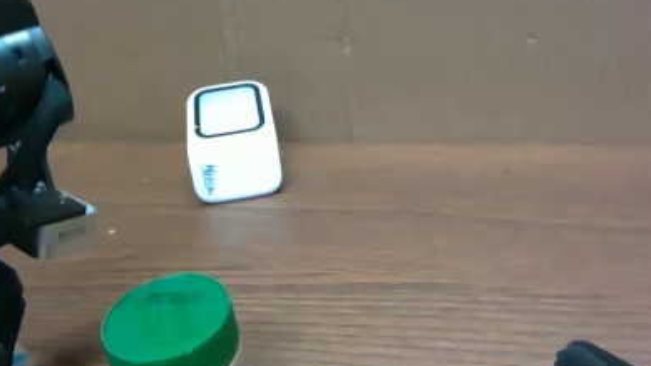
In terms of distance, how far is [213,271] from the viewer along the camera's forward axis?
0.444 meters

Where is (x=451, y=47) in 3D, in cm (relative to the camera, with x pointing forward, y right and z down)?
(57.7, 13.2, -14.4)

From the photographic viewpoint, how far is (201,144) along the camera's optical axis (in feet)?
1.752

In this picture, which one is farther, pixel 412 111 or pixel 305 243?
pixel 412 111

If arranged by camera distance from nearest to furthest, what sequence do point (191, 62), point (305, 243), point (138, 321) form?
point (138, 321)
point (305, 243)
point (191, 62)

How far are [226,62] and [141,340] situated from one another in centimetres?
46.0

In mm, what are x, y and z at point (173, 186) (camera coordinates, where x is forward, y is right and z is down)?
(597, -170, 4)

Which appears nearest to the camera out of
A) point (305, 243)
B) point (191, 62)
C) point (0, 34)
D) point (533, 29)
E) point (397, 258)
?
point (0, 34)

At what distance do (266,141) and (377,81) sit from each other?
16.0 centimetres

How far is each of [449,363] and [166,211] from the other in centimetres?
32.6

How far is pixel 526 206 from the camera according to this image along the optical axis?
0.490 metres

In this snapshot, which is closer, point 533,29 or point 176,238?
point 176,238

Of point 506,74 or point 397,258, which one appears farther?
point 506,74

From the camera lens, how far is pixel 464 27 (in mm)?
565

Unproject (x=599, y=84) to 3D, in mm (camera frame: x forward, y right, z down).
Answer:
(555, 275, -99)

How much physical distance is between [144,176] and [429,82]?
1.126 ft

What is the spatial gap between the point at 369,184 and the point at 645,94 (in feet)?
0.938

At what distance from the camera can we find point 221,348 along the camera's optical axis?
25.7 cm

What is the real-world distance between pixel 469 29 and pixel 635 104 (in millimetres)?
180

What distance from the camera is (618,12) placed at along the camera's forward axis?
52.2 cm

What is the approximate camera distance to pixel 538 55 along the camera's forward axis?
55.9 cm

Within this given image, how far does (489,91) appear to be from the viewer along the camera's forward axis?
1.930 ft

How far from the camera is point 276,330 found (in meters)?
0.376
